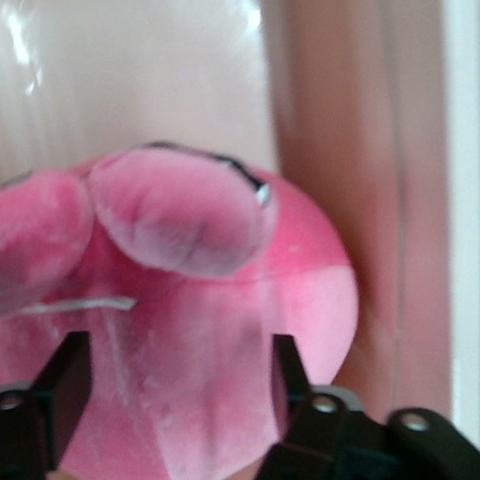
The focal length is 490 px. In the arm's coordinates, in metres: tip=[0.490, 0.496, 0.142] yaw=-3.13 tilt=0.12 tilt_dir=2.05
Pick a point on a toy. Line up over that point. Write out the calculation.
Toy: at (188, 293)
Where the gripper would land: (184, 344)
Gap right in the picture ≈ 0.002 m
Gap up in the picture ≈ 0.018 m
Picture right, in the arm's axes = (cos(yaw), sin(yaw)) = (cos(-3.13), sin(-3.13)) = (-1.000, -0.012)
Picture up, in the arm's axes = (-sin(yaw), cos(yaw)) = (0.012, -1.000)
Move = gap right * picture right + gap up * picture up = 0.002 * (-1.000, -0.012) + 0.018 * (0.012, -1.000) = (-0.002, -0.018) m
New position = tip + move = (0.490, 0.496) + (-0.002, -0.018) = (0.488, 0.478) m
Distance to move = sqrt((-0.002)^2 + (-0.018)^2) = 0.018 m
Lined up before moving (within 0.02 m)? 0.018 < 0.02, so yes
